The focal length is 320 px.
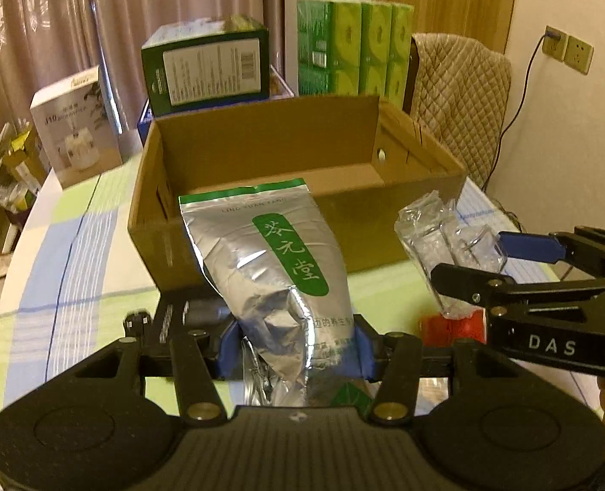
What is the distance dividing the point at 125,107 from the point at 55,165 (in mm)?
1051

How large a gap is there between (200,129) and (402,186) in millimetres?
274

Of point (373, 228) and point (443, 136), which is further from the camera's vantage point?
point (443, 136)

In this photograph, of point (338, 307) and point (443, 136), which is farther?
point (443, 136)

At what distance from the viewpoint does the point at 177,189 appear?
1.472 feet

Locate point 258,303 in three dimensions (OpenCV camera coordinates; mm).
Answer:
(-18, 24, 130)

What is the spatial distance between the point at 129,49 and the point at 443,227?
150.0cm

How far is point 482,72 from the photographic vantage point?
2.292 ft

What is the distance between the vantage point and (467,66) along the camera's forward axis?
0.681 metres

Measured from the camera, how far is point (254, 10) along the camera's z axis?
3.575 feet

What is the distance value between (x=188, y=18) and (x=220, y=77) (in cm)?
104.5

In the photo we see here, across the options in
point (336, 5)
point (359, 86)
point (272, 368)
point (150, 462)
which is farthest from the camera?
point (359, 86)

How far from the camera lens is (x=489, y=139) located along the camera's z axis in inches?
33.52

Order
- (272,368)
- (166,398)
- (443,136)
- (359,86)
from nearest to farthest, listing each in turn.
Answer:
(272,368) < (166,398) < (359,86) < (443,136)

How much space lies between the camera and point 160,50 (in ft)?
1.239

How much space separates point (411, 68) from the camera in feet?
2.127

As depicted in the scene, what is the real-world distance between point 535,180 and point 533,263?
607 mm

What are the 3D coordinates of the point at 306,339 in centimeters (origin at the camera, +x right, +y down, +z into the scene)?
(0.2, 3.7, 12.1)

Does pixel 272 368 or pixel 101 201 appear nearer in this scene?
pixel 272 368

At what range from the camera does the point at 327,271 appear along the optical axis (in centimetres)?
14.1

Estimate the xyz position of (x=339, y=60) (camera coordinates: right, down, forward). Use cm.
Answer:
(6.5, -32.2, 48.7)

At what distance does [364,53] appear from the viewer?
506 millimetres

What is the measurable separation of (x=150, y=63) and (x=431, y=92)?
652 mm
